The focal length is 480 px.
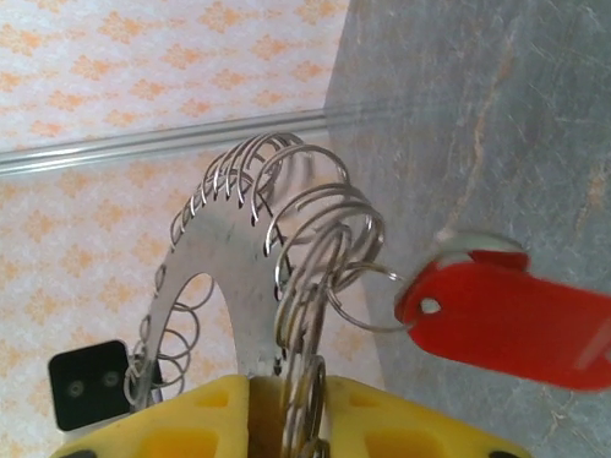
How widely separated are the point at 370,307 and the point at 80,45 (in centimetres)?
54.5

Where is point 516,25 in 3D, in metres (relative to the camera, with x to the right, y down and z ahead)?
(0.121, -0.117, 0.274)

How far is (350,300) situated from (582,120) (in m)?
0.61

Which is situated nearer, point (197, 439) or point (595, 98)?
point (197, 439)

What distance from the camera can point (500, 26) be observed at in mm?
289

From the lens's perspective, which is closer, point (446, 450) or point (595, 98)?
point (446, 450)

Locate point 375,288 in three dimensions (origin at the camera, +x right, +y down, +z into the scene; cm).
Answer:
(9.9, 8.5, 69.1)

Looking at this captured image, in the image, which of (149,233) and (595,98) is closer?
(595,98)

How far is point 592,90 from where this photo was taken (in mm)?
227

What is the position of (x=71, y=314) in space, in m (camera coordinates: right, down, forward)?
(-0.388, 0.141, 0.781)

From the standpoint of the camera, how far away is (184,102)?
777 mm

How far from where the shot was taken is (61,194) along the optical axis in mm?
831

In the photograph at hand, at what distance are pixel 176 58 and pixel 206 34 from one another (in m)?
0.07

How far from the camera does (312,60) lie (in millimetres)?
726

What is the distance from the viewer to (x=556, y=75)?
9.78 inches

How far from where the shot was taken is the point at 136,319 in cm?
78.7

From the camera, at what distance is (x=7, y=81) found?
636 millimetres

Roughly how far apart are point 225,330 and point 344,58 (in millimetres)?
465

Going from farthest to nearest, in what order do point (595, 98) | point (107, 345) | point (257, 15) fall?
1. point (257, 15)
2. point (107, 345)
3. point (595, 98)

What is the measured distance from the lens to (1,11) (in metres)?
0.52

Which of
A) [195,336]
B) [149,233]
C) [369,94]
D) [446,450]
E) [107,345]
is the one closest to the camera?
[446,450]

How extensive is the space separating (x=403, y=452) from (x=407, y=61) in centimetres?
41.6

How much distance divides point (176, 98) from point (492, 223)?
0.58 meters
